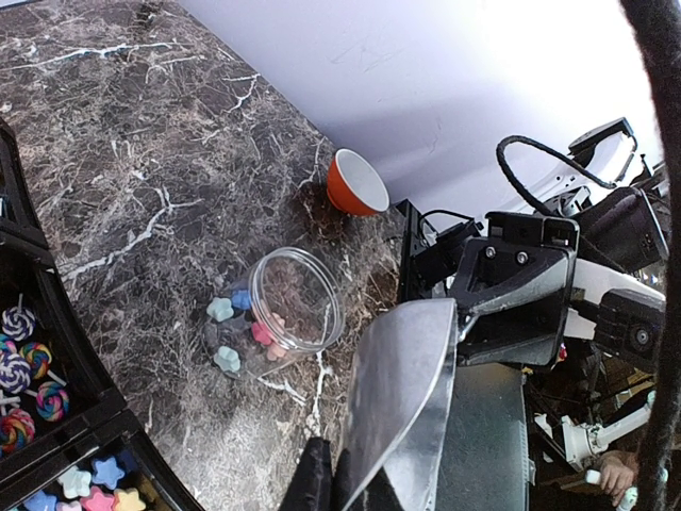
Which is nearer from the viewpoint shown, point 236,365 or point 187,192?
point 236,365

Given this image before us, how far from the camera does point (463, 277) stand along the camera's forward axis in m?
0.193

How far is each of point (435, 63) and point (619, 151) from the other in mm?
386

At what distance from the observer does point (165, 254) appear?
313mm

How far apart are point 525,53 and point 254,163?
0.541m

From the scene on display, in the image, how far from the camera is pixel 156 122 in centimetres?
37.8

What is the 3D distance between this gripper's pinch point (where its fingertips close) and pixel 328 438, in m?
0.279

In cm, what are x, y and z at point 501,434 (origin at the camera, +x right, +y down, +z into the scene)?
(33.1, 34.6, 60.1)

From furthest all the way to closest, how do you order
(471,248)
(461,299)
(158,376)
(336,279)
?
(336,279)
(158,376)
(471,248)
(461,299)

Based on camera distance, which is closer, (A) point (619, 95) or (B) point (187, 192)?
(B) point (187, 192)

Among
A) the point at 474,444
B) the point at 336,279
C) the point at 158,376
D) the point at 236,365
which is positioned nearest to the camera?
the point at 158,376

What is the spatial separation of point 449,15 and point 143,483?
2.513 ft

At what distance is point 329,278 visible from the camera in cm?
46.6

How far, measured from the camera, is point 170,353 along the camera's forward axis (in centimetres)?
27.1

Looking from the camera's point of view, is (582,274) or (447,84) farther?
(447,84)

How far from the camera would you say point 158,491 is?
0.175m

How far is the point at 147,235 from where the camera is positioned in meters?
0.307

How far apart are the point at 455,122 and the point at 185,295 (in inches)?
23.88

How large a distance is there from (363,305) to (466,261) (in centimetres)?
29.5

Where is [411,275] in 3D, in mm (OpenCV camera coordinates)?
(136, 31, 616)

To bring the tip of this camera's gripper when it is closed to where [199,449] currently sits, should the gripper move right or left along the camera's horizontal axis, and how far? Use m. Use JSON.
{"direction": "left", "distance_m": 0.106}

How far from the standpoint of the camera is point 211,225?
0.370 m

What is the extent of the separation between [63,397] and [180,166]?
271mm

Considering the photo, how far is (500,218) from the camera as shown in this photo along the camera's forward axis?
217mm

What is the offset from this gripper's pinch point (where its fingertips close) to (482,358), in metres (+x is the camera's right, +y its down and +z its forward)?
(0.070, -0.005, 0.069)

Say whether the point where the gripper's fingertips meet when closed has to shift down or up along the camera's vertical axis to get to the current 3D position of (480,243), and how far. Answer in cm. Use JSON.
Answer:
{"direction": "up", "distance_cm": 6.3}

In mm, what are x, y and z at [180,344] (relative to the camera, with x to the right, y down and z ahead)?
(-126, 73, 282)
